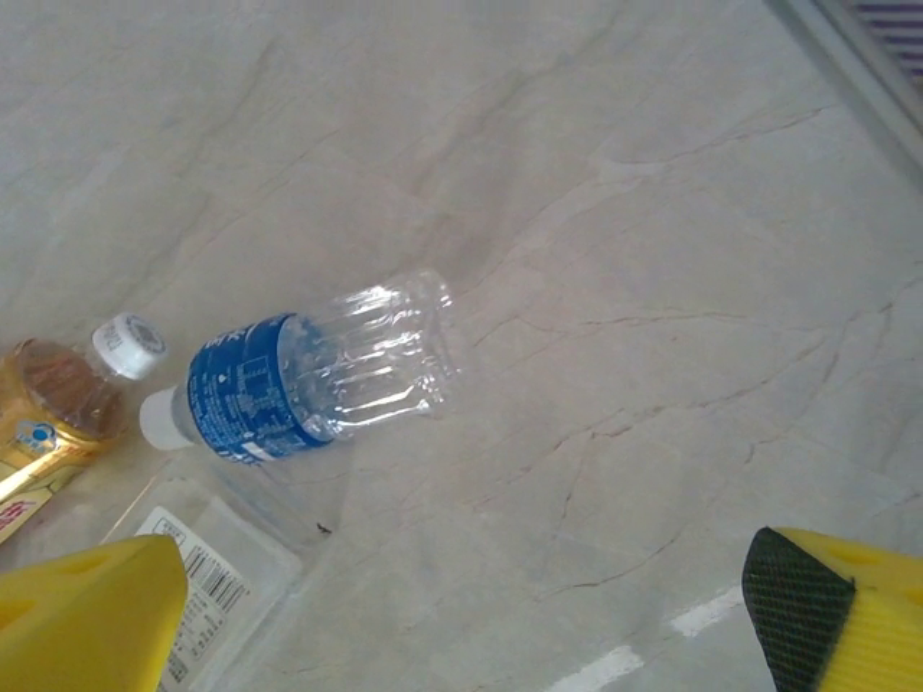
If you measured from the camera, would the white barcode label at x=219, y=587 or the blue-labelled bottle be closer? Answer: blue-labelled bottle
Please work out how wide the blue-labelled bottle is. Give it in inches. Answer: 2.4
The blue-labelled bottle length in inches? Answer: 6.3
